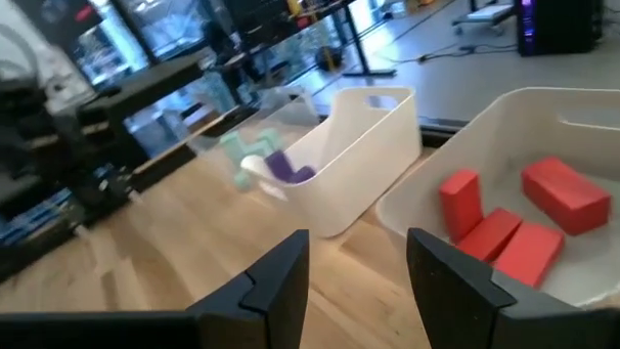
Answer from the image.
> Please estimate how far the red blocks at pixel (519,221) lies ahead of the gripper tips along its pointing axis.
About 14cm.
> How far apart sideways are the gripper tips and the red blocks at pixel (519,221), and in what direction?
14cm to the right.
